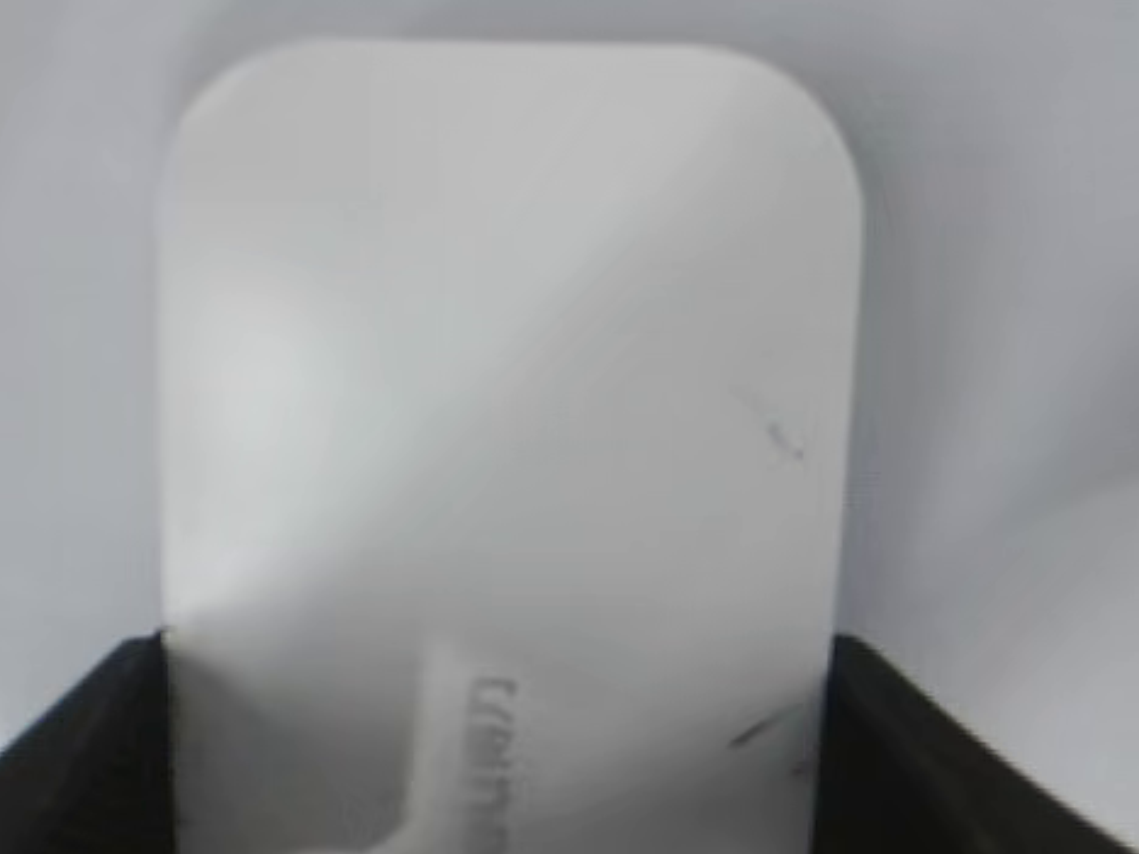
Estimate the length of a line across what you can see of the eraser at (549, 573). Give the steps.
Actual span ~ 5.9 cm
Edge pixels: (164, 561), (835, 583)
Span in pixels = sqrt((835 - 164)**2 + (583 - 561)**2) = 671 px
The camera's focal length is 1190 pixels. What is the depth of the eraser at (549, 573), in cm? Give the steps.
Depth = focal length * actual span / span in pixels = 1190 * 5.9 / 671 = 10.5 cm
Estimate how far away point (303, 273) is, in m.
0.10
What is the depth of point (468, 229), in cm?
10.1
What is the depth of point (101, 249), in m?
0.13
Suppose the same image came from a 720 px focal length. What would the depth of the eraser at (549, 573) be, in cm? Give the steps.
Depth = focal length * actual span / span in pixels = 720 * 5.9 / 671 = 6.3 cm
